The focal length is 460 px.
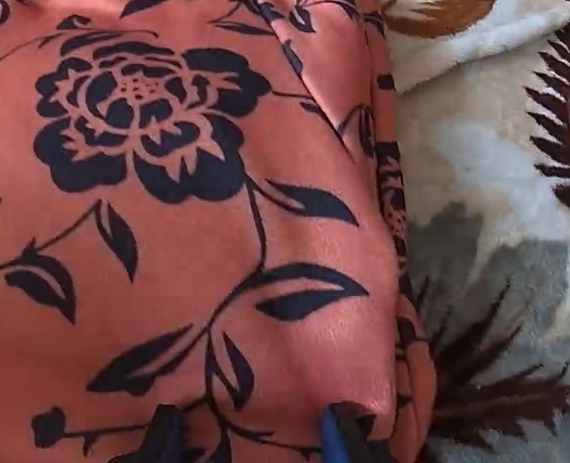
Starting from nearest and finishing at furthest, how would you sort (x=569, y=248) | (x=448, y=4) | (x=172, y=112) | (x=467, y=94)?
(x=172, y=112)
(x=569, y=248)
(x=467, y=94)
(x=448, y=4)

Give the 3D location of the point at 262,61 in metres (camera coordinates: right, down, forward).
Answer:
(-0.007, -0.061, 0.156)

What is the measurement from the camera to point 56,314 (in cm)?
11.3

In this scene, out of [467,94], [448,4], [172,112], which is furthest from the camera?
[448,4]

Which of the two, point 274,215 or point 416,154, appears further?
point 416,154

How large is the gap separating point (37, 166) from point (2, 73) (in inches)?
2.28

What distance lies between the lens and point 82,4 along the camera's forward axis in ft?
0.64

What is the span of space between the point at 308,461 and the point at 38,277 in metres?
0.09

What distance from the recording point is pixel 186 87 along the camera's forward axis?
0.15 meters

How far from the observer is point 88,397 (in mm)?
107

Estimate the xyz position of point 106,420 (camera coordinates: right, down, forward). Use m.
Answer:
(-0.047, 0.049, 0.106)

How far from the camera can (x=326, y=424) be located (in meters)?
0.11

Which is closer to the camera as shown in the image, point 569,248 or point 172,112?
point 172,112

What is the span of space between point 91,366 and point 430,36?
235 millimetres

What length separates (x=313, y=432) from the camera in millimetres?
112

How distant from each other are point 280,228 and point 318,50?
74mm

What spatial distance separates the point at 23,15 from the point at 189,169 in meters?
0.16

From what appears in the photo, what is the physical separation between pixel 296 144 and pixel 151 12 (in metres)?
0.10

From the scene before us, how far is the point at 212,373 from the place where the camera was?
0.11 metres

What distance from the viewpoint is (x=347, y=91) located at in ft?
0.50

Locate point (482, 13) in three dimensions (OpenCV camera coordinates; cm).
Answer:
(12.6, -14.1, 24.7)

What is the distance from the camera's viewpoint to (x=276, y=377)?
11.4 centimetres
